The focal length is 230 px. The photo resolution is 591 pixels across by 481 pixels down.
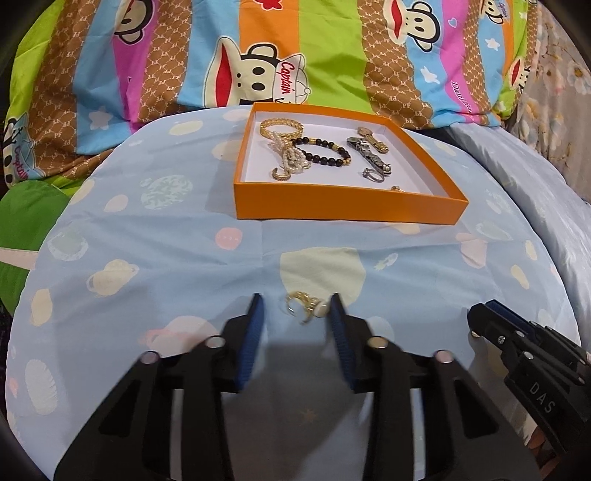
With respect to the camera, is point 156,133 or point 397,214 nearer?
point 397,214

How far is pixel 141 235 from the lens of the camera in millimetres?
148

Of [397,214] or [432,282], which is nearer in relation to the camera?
[432,282]

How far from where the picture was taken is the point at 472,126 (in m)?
0.402

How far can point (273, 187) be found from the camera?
0.146 metres

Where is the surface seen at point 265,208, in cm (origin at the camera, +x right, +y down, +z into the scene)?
(-2.1, -2.2, 16.0)

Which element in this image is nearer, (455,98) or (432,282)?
(432,282)

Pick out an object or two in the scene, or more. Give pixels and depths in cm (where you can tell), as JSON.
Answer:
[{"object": "striped monkey blanket", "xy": [332, 56], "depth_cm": 36.2}, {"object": "gold watch", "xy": [373, 139], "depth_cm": 29.0}, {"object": "black bead bracelet", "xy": [325, 150]}, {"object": "pearl strand", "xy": [286, 148]}, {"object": "silver watch", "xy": [371, 159], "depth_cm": 24.0}]

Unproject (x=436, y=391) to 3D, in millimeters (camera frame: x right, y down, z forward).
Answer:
(47, 50, 52)

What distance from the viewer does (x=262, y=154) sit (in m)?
0.227

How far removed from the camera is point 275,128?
10.81 inches

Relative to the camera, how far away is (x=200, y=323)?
114 millimetres

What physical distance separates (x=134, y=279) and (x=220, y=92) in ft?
1.309

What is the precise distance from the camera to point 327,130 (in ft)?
0.965

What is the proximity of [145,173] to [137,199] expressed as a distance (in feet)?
0.145

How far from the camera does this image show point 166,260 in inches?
5.41

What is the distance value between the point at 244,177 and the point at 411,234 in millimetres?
154

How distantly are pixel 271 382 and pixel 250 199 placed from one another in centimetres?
11.4
